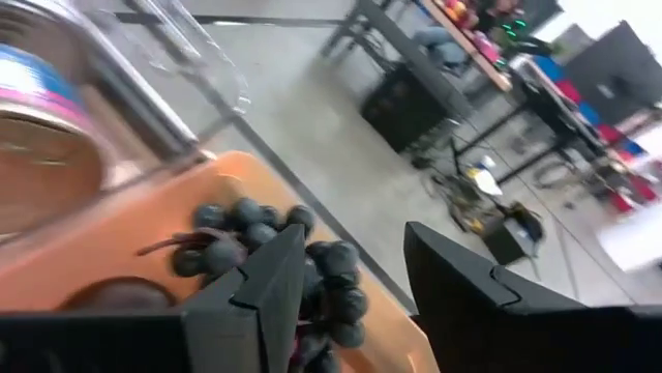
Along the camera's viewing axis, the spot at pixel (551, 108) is 2.50 m out.
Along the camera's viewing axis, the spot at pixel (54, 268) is 0.12 m out.
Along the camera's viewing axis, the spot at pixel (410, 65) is 2.37 m out.
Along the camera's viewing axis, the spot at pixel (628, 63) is 2.16 m out.
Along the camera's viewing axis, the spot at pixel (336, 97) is 2.51 m out.
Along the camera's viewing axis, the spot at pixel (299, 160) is 1.81 m out.
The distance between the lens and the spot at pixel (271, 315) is 0.07 m.
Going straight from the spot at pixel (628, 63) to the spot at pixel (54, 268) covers 3.00 m.
